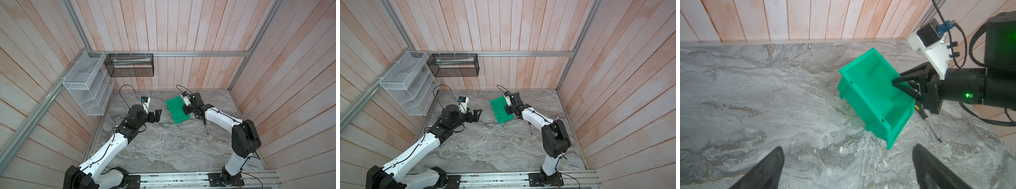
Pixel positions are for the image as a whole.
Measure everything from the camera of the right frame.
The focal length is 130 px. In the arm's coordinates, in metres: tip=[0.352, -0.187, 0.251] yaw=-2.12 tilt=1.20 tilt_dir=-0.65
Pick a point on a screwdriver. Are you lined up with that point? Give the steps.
Screwdriver: at (925, 117)
Spot straight below the gripper: (817, 183)
Error right in the image ≈ 0.336 m
Error up in the image ≈ 0.167 m
Image right, in the arm's axes = (cos(yaw), sin(yaw)) = (cos(-2.12), sin(-2.12)) = (-0.522, -0.853)
Image up, in the arm's axes = (-sin(yaw), cos(yaw)) = (0.853, -0.522)
Move = error right × image right + error up × image up = 0.336 × (-0.522, -0.853) + 0.167 × (0.853, -0.522) = (-0.033, -0.374) m
Goal = tip + move = (0.352, -0.187) + (-0.033, -0.374) = (0.319, -0.561) m
Length of the move = √((-0.033)² + (-0.374)²) = 0.375 m
Lined up (within 0.02 m)? 0.375 ≥ 0.02, so no
